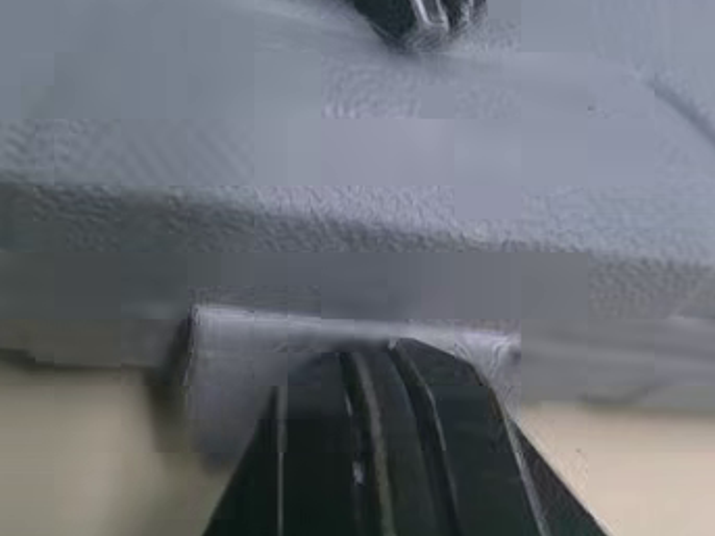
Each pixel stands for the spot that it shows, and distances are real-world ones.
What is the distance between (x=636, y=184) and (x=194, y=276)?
0.050 meters

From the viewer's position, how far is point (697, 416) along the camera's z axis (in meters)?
0.130

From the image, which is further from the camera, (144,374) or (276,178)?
(144,374)

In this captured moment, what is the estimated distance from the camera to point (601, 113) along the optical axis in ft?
0.318

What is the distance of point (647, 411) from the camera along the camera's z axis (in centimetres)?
12.8

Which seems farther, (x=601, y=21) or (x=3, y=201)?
(x=601, y=21)

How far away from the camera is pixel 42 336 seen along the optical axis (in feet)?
0.289

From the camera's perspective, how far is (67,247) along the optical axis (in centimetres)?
7.8

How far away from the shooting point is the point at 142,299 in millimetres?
86

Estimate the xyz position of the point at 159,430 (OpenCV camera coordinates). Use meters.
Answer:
(-0.025, 0.021, 0.103)

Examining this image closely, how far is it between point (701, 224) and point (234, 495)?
0.198 feet

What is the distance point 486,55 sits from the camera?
96 mm

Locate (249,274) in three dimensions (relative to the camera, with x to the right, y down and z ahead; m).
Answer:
(-0.011, 0.001, 0.084)

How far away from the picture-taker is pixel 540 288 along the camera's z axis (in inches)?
3.58

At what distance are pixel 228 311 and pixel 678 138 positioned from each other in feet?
0.187

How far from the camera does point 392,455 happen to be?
0.066 metres

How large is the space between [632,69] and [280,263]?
0.053 meters

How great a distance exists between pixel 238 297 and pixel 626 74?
0.182ft

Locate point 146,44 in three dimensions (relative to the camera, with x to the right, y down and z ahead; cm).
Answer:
(-2.1, -2.3, 8.3)

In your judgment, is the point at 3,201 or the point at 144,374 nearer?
the point at 3,201
